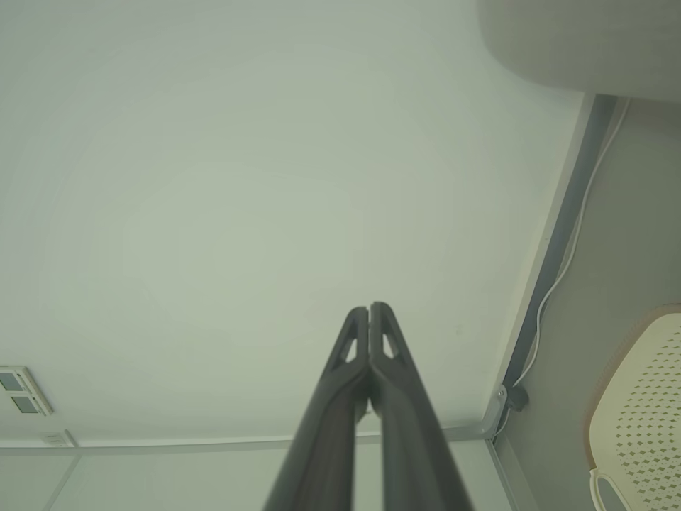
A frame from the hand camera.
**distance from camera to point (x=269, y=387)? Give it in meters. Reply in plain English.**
It's about 0.931 m away.

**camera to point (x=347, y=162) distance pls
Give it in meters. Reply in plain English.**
Close to 0.677 m.

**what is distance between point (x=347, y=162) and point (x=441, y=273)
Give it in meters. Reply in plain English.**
0.330 m

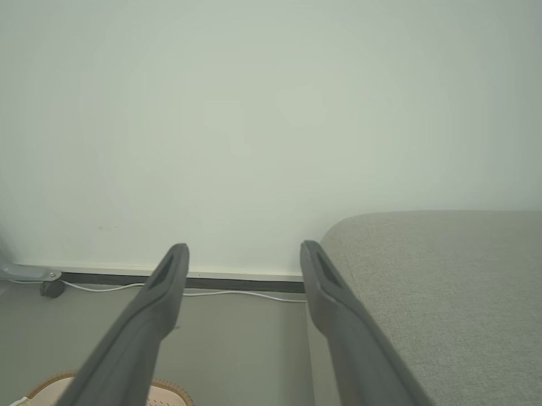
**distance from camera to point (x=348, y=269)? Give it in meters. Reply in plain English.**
It's about 0.411 m away.

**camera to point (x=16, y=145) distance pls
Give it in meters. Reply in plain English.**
Close to 0.620 m.

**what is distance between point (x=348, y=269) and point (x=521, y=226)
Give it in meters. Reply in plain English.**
0.261 m

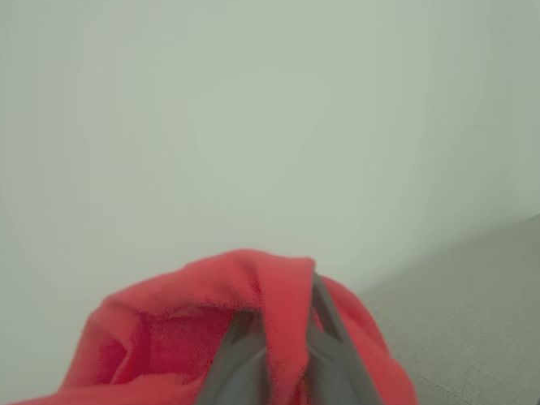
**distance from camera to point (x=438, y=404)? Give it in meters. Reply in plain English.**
It's about 0.438 m away.

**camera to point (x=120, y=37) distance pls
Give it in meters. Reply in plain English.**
Close to 0.547 m.

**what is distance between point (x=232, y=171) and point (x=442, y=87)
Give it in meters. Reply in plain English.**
0.559 m

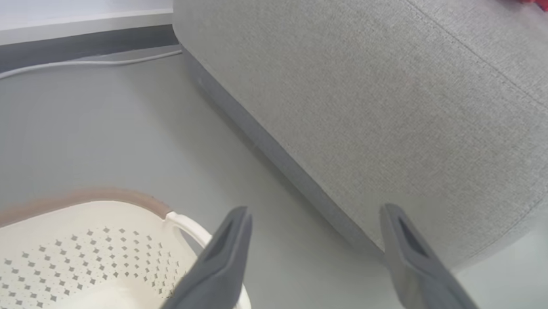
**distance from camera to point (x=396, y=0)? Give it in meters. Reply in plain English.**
It's about 0.285 m away.

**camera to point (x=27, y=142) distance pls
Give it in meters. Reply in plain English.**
Close to 0.472 m.

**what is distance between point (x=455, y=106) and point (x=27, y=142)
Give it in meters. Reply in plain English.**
0.528 m

